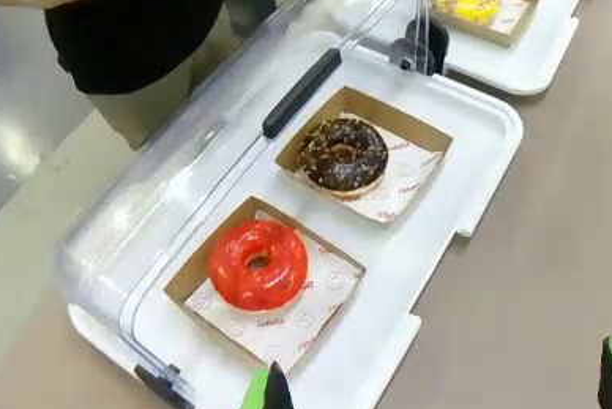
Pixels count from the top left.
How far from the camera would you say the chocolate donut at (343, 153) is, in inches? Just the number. 23.0
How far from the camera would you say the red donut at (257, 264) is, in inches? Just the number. 20.3
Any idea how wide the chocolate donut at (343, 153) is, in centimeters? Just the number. 8.7
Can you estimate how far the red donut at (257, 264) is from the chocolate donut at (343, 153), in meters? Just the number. 0.147
